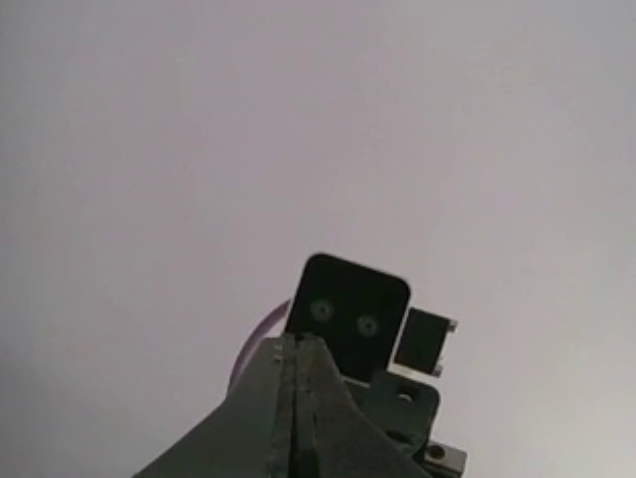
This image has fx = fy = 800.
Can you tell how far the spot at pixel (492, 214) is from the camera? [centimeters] 83.3
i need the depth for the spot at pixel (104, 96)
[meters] 0.805
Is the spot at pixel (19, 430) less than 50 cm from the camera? nope
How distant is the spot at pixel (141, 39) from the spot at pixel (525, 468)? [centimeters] 58.7
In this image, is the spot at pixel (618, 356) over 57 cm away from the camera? yep
